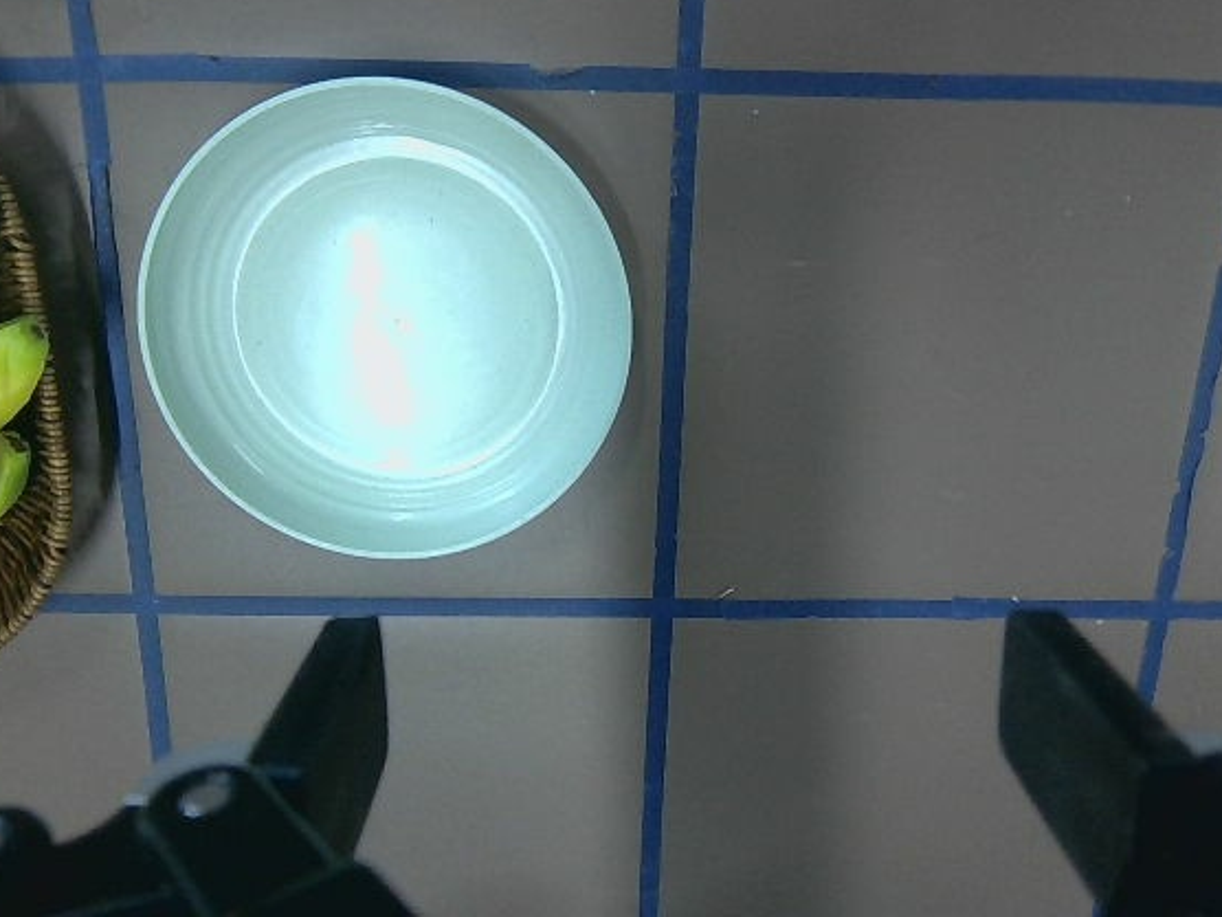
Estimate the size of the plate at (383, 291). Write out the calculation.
Physical span ~ 19.5 cm
Edges: (139, 317), (629, 317)
Apparent span = 629 - 139 = 490 px
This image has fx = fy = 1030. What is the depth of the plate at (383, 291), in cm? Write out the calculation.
Depth = focal length * physical span / apparent span = 1030 * 19.5 / 490 = 41.0 cm
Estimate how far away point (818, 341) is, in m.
0.444
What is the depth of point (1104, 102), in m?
0.419
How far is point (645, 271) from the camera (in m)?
0.433
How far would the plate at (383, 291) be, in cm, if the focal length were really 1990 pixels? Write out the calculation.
Depth = focal length * physical span / apparent span = 1990 * 19.5 / 490 = 79.2 cm
